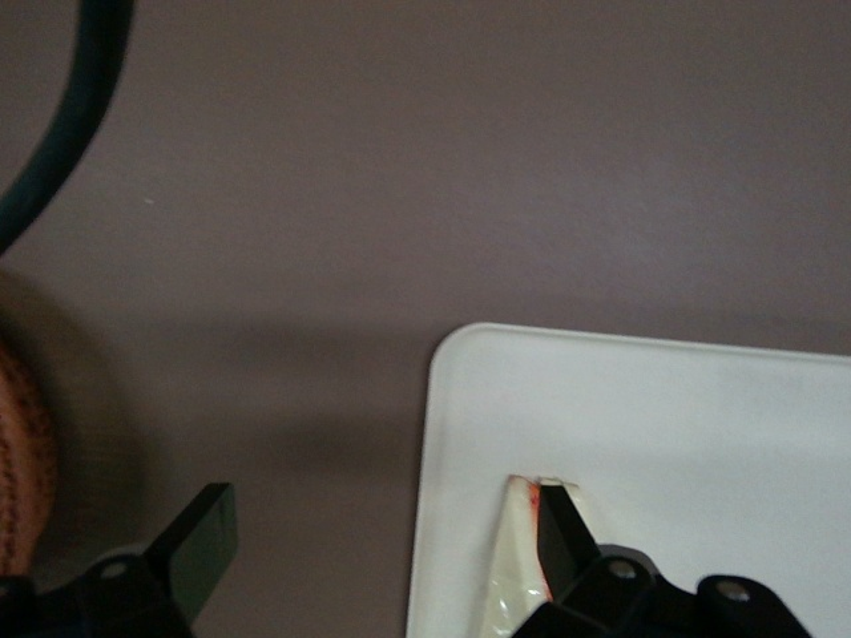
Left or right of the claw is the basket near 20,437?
Left.
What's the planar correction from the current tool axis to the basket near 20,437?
22.0 cm left, 3.3 cm down.
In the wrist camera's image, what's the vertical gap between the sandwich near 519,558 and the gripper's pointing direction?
12.7 cm down.
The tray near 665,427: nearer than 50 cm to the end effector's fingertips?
Yes.
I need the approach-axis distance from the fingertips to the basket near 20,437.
12.6 cm.
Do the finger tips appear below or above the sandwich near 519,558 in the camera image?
Above.
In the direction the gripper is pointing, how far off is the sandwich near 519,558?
15.2 cm.
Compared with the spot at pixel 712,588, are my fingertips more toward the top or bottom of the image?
Top.
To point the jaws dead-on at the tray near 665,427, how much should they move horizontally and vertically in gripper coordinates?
16.4 cm right, 3.9 cm down.
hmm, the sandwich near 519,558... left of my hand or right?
Right.
